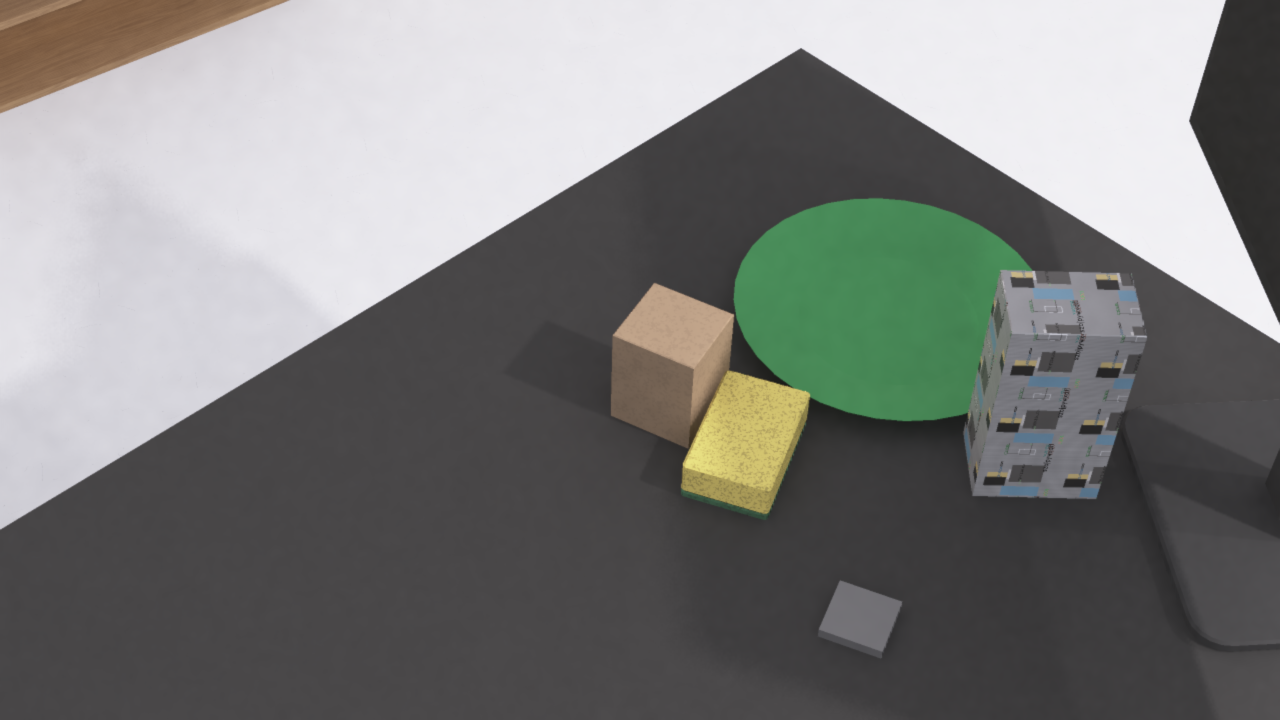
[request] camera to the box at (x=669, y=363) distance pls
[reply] The depth is 1.33m.
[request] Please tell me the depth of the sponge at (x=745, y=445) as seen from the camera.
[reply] Approximately 1.35m.
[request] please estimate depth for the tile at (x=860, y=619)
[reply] The camera is 1.28m from the tile at (x=860, y=619).
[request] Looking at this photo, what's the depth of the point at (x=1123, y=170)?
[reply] Depth: 2.92m.
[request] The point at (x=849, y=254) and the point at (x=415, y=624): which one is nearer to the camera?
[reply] The point at (x=415, y=624) is closer.
